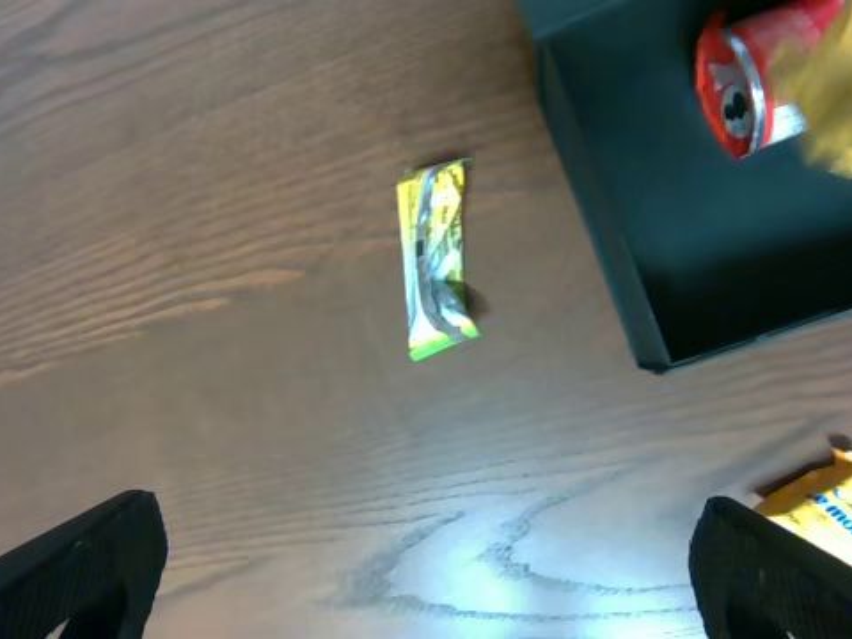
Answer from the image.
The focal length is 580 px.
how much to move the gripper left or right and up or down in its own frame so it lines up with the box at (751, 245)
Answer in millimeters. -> To line the gripper up with the box at (751, 245) in its own frame, it should move 193 mm right and 37 mm down.
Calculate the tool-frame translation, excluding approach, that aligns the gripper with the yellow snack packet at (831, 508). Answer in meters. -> Move the gripper 0.215 m right and 0.149 m down.
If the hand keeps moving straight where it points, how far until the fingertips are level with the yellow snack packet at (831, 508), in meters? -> 0.156 m in the pointing direction.
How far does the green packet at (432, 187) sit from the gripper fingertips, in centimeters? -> 28.1 cm, roughly.
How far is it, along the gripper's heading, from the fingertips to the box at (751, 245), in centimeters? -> 25.1 cm forward.
